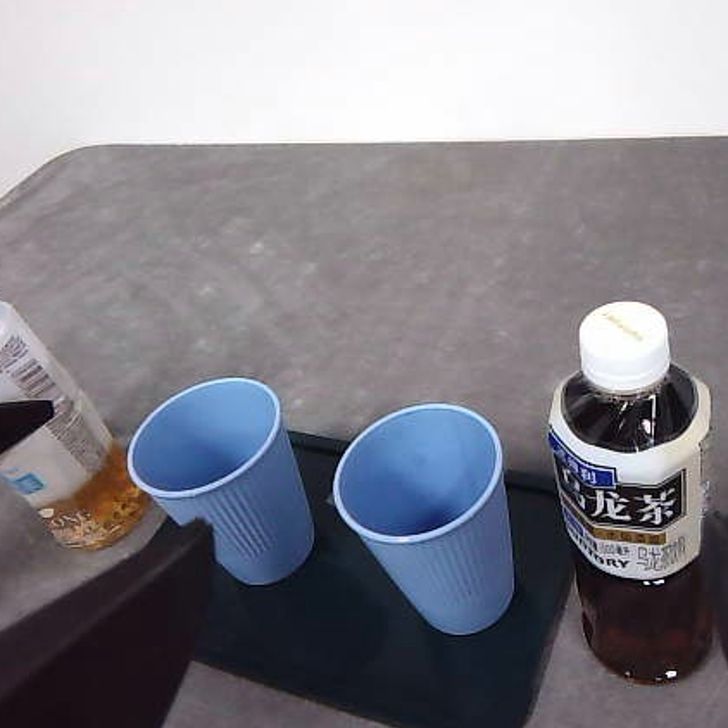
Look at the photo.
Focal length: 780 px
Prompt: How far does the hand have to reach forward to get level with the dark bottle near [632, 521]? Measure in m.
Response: About 0.144 metres.

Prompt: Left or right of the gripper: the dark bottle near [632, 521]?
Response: Right.

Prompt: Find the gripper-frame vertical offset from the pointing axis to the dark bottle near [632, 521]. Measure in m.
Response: 0.092 metres down.

